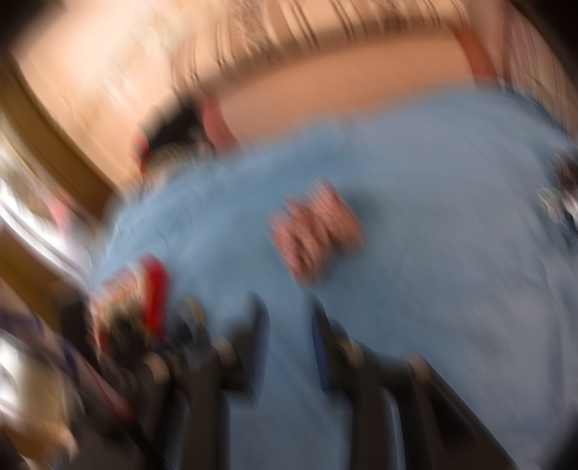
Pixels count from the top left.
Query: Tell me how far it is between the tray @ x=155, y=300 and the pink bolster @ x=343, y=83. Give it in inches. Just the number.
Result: 21.2
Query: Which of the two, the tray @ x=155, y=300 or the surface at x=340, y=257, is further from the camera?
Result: tray @ x=155, y=300
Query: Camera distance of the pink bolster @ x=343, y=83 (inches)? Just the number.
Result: 14.2
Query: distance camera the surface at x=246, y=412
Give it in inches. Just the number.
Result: 6.3
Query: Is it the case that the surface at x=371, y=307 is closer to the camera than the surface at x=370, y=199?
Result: yep
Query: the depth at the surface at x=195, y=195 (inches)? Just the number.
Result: 17.4
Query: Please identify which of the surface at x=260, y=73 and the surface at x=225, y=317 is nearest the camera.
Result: surface at x=225, y=317
